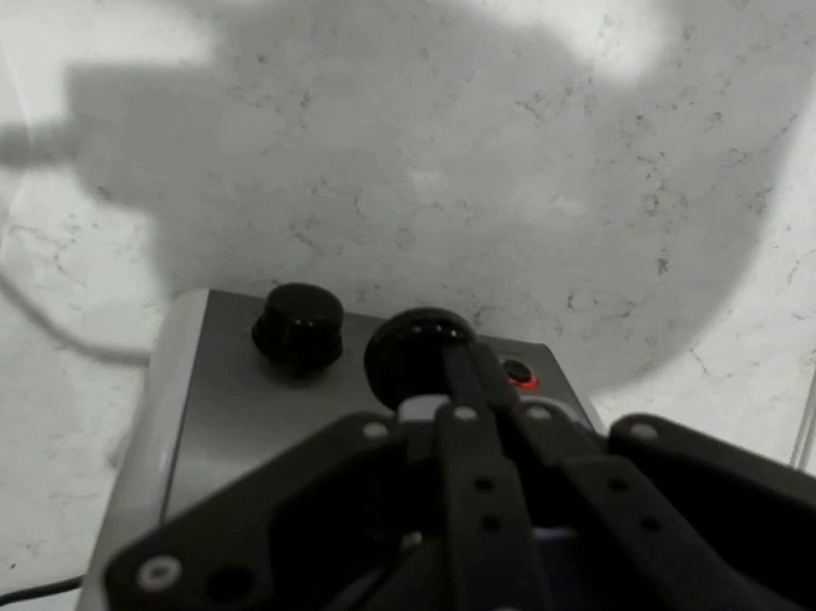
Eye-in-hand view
The width across the round black knob at (294, 333) works out to 2.9 cm.
The distance from the camera to the round black knob at (294, 333) is 20.4 cm.
